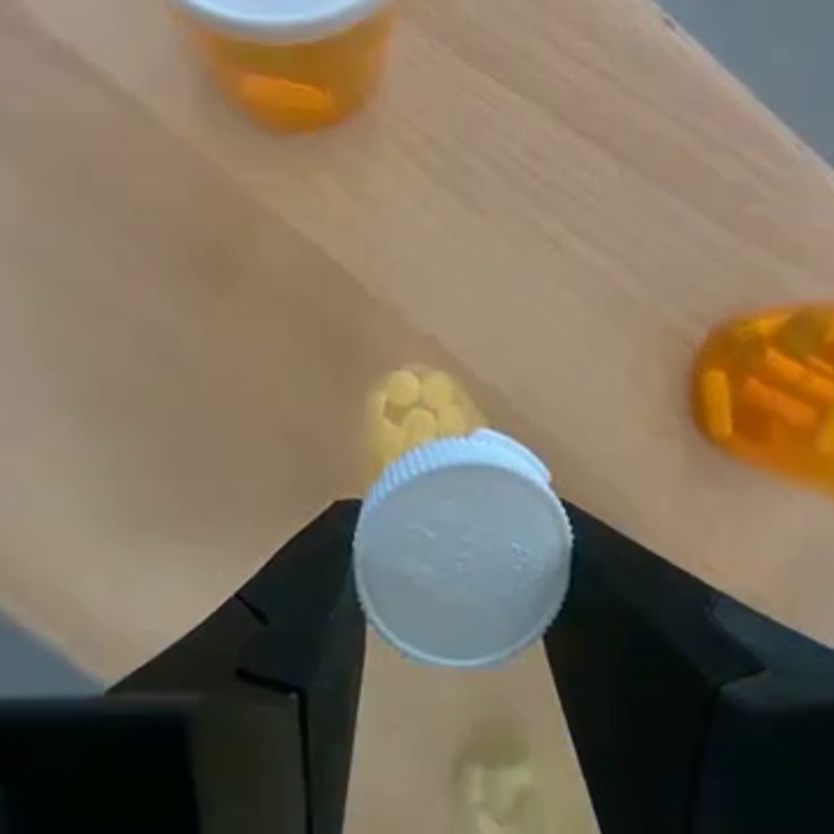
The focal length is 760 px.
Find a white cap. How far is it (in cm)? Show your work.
Pixel: (464, 529)
Opposite edges: (437, 440), (488, 664)
Apparent span = sqrt((488 - 437)^2 + (664 - 440)^2) = 230 px
Real span: about 2.8 cm
Depth = focal length * real span / apparent span = 760 * 2.8 / 230 = 9.3 cm
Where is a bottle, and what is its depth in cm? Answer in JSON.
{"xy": [325, 68], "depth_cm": 13.9}
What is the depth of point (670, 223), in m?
0.17
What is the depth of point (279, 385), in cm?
16.8
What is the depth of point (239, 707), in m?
0.04
